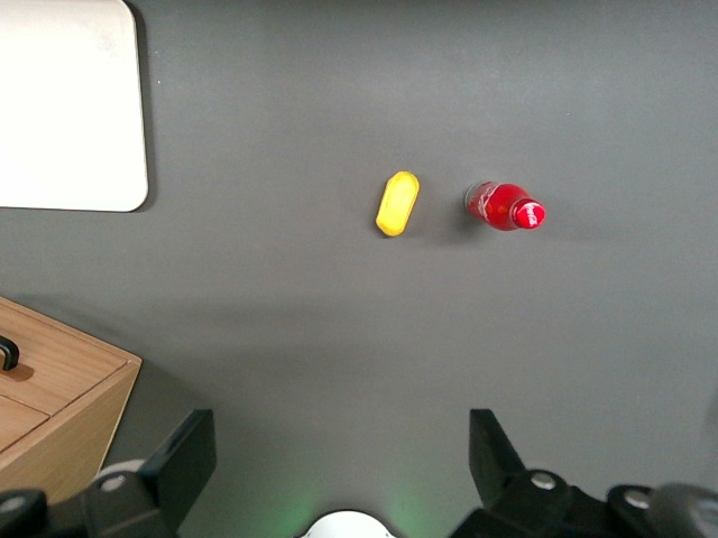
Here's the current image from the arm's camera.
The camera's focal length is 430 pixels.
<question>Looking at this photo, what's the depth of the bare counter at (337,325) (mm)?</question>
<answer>612 mm or so.</answer>
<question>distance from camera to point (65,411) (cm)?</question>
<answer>Somewhere near 48.6 cm.</answer>
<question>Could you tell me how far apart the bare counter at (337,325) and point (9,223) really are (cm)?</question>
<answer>roughly 47.2 cm</answer>
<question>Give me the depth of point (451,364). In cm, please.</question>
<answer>62.3 cm, roughly.</answer>
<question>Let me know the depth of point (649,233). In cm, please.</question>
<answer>Somewhere near 57.5 cm.</answer>
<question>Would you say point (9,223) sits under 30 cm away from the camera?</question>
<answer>no</answer>
